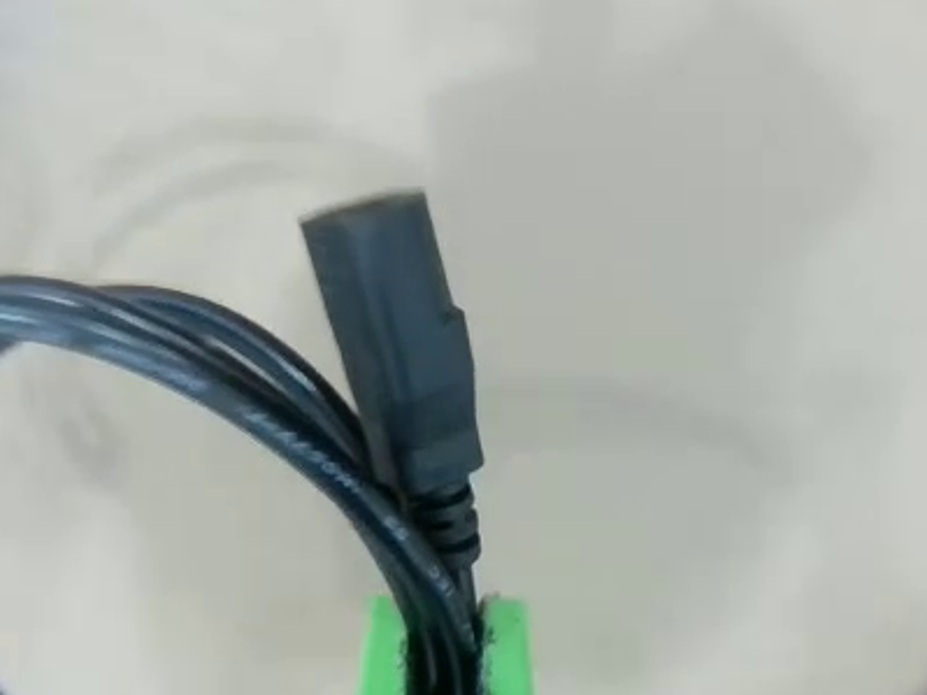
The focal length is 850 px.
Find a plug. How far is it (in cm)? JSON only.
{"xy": [391, 352], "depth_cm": 11.5}
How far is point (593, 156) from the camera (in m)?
0.231
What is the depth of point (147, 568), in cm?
27.5
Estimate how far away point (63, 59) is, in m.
0.211
